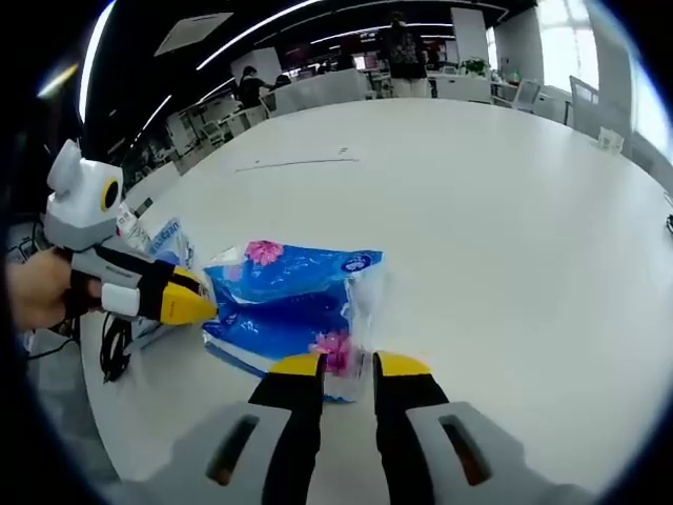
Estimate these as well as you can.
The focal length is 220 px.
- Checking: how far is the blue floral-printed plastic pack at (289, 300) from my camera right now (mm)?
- Around 132 millimeters.
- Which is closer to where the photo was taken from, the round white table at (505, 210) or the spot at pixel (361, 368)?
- The spot at pixel (361, 368).
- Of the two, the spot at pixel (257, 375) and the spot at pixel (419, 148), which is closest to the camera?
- The spot at pixel (257, 375).
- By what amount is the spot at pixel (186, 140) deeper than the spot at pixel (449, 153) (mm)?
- Around 3589 millimeters.
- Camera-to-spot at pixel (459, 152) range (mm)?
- Around 277 millimeters.
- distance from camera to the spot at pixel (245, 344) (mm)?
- Around 136 millimeters.
